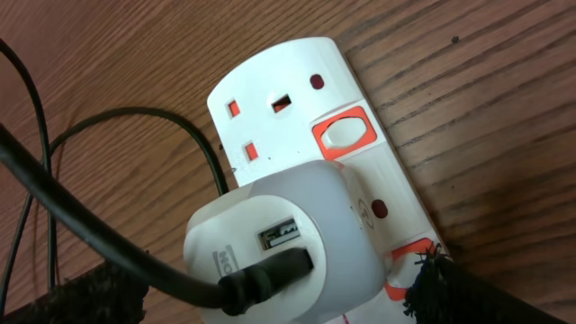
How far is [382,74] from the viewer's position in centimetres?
13.1

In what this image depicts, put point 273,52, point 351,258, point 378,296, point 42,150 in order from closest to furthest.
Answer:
point 351,258 < point 378,296 < point 273,52 < point 42,150

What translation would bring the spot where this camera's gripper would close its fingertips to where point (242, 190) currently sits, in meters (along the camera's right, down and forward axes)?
(-0.014, -0.025, 0.004)

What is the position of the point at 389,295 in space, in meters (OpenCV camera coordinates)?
(0.037, 0.048, 0.102)

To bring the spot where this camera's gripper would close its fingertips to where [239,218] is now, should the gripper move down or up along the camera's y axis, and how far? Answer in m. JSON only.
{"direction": "up", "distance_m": 0.017}

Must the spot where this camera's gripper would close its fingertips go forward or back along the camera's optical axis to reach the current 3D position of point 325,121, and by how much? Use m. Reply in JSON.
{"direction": "forward", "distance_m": 0.021}

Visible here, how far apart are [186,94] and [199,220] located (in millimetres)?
106

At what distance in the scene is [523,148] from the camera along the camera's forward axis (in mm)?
108

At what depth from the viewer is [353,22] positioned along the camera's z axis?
0.14m

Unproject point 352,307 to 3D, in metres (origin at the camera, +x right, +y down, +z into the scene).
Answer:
(0.019, 0.042, 0.083)

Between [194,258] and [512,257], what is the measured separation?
116 millimetres

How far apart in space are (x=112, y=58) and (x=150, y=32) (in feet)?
0.14

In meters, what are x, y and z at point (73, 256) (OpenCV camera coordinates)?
(-0.170, 0.077, 0.231)

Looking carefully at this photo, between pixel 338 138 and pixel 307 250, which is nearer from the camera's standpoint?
pixel 307 250

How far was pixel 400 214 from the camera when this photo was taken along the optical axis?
0.344 ft

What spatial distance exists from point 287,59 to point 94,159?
0.601 feet

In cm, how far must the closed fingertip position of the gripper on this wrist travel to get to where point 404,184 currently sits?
5.3

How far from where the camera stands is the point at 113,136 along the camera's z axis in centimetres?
21.3

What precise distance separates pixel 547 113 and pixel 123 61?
244 millimetres

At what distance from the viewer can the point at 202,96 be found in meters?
0.18

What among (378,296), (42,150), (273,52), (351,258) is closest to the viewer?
(351,258)

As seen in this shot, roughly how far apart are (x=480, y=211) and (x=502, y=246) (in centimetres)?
1.4

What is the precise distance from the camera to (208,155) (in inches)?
6.67

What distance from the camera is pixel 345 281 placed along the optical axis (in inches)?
3.06

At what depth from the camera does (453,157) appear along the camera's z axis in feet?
0.39
